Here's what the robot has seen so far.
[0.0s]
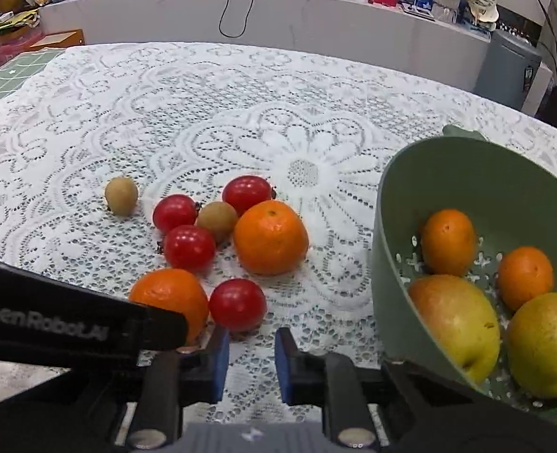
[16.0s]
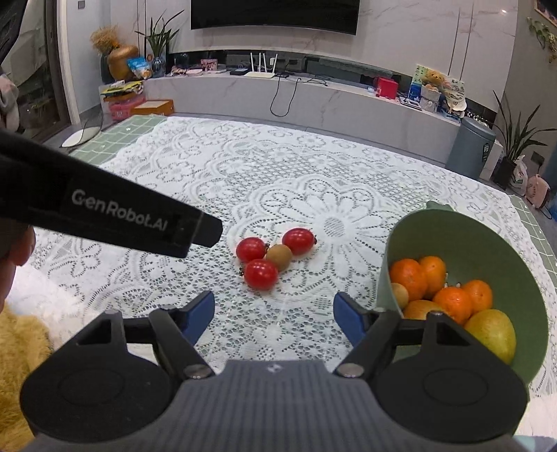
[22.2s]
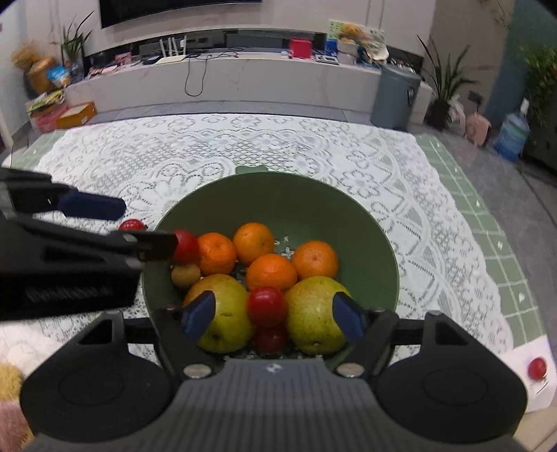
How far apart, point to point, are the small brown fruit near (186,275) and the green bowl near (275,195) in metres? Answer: 0.118 m
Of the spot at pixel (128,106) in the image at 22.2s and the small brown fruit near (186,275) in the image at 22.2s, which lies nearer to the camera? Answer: The small brown fruit near (186,275) in the image at 22.2s
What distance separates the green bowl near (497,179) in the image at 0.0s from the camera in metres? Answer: 0.224 m
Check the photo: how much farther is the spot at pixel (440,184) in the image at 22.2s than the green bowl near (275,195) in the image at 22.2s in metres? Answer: 0.141 m
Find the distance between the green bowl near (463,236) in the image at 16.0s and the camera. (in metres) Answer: 0.236 m
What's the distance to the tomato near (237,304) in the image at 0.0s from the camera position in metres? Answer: 0.185 m
